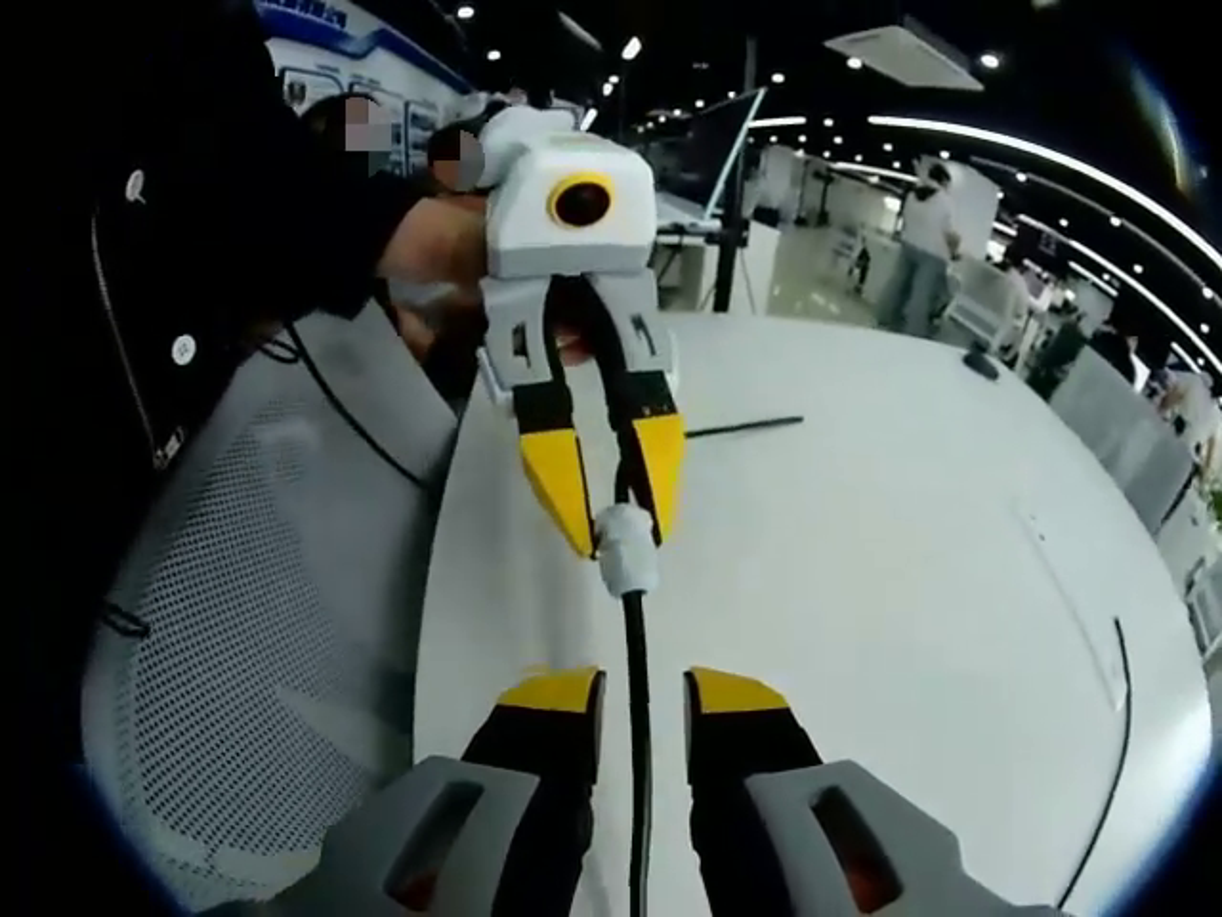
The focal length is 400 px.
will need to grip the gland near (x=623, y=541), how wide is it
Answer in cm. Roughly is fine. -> About 2 cm
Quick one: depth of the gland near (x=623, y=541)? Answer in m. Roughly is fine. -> About 0.14 m
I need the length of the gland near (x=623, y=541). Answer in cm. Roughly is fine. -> About 3 cm
